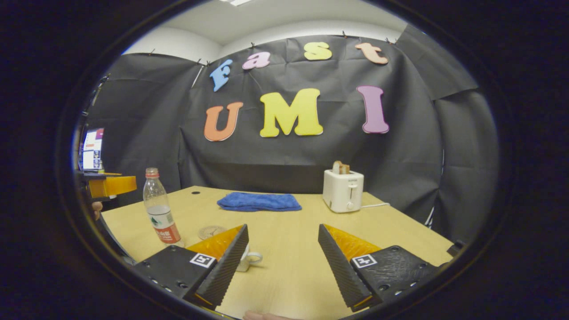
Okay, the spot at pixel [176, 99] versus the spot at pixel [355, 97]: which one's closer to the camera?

The spot at pixel [355, 97]

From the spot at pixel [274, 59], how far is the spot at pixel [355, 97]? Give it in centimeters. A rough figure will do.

Approx. 72 cm

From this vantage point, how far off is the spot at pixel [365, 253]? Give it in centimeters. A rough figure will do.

Approx. 7 cm

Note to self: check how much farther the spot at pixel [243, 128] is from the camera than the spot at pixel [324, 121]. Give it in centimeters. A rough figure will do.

Approx. 13 cm

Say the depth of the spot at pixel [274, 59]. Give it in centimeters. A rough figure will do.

Approx. 83 cm

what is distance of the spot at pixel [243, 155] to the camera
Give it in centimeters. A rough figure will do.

Approx. 82 cm

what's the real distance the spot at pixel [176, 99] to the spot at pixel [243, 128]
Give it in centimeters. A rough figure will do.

Approx. 75 cm

